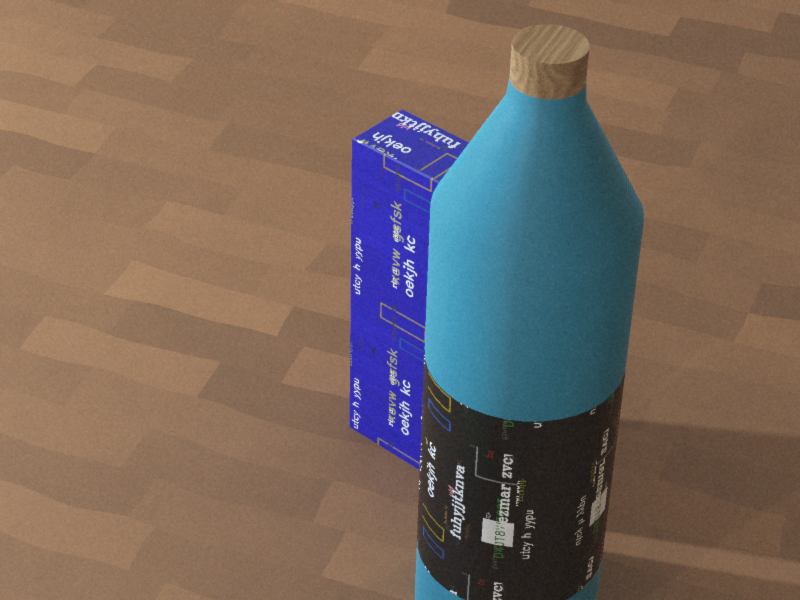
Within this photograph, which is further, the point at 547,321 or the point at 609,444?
the point at 609,444

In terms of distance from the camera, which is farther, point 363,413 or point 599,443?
point 363,413

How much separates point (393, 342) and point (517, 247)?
0.729ft

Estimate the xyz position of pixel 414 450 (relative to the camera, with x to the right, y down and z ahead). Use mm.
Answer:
(8, 78, 998)

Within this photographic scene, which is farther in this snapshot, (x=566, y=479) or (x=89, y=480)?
(x=89, y=480)

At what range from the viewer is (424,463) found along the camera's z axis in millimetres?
862

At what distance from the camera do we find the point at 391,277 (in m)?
0.94

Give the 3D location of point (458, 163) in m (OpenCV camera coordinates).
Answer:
(0.024, -0.055, 0.780)

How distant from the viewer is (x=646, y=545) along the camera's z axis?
3.166 ft

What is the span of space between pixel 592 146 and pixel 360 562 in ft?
0.95

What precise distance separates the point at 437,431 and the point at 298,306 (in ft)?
0.95

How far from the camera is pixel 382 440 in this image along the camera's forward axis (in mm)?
1014

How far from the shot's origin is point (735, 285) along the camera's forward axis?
113.6 cm

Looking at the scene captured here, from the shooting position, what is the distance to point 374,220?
93.2 centimetres

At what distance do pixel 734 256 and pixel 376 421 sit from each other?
27.6cm

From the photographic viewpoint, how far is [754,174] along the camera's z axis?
1.23 meters

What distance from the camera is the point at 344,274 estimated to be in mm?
1136
